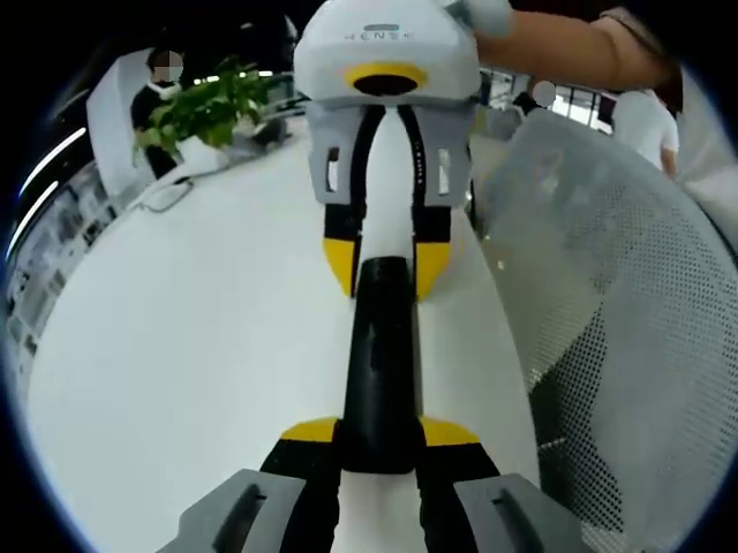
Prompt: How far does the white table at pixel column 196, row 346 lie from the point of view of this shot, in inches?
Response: 6.5

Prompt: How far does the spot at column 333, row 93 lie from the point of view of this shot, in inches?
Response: 3.5

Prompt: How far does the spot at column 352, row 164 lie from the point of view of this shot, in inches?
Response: 4.9

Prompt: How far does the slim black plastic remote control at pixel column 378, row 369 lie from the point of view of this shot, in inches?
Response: 5.0

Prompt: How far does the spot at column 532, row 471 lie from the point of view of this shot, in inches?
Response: 3.8

